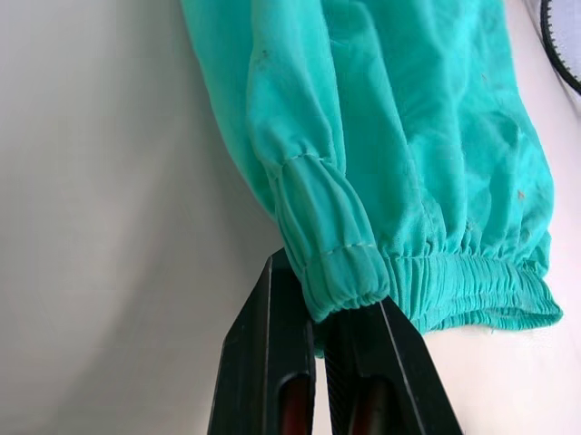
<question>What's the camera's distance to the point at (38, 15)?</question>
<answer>Approx. 10.0cm</answer>
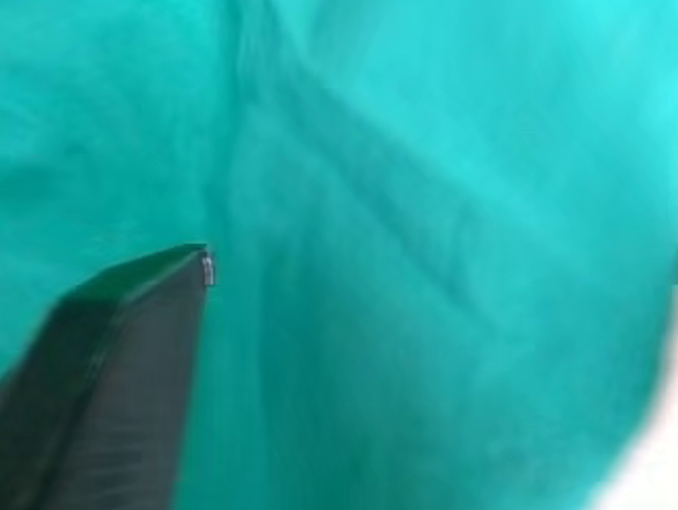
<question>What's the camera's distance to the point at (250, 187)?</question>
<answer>Approx. 11.5cm</answer>
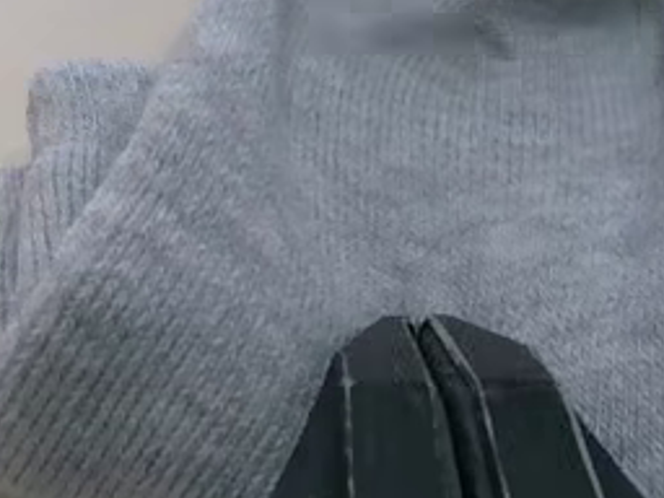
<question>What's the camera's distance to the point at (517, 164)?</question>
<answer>Approx. 12.7cm</answer>
